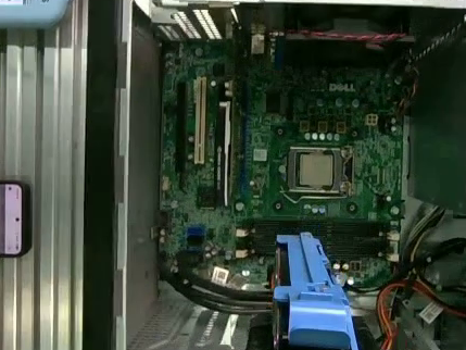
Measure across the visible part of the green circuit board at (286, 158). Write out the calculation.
True size ≈ 24.1 cm
Edges: (162, 157), (401, 160)
Apparent size = sqrt((401 - 162)^2 + (160 - 157)^2) = 239 px
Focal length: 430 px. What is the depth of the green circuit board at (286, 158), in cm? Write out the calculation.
Depth = focal length * true size / apparent size = 430 * 24.1 / 239 = 43.4 cm
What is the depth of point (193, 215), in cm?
43.3
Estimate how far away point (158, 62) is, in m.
0.422
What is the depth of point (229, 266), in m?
0.430
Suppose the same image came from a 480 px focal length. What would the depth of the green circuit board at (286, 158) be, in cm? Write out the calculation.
Depth = focal length * true size / apparent size = 480 * 24.1 / 239 = 48.4 cm
